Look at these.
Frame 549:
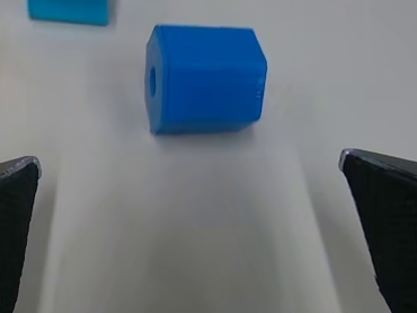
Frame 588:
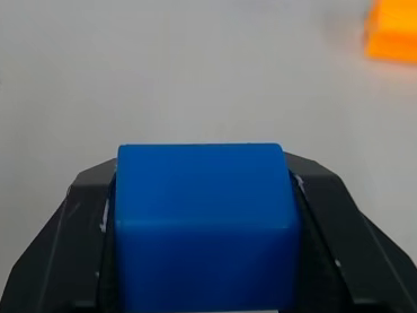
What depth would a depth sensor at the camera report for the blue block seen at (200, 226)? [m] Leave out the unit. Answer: 0.069
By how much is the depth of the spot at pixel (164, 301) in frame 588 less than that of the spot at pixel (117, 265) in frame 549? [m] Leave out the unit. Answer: 0.035
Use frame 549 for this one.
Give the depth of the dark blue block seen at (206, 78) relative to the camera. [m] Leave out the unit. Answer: 0.122
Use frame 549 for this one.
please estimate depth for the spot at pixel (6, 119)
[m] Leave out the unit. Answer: 0.131
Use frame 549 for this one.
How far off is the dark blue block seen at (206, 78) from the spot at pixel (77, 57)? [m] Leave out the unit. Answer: 0.060
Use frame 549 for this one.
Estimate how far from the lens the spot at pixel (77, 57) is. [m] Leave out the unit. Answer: 0.156
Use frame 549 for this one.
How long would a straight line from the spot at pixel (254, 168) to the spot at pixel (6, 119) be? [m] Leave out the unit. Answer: 0.080
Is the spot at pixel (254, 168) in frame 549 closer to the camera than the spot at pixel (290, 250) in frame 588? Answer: no
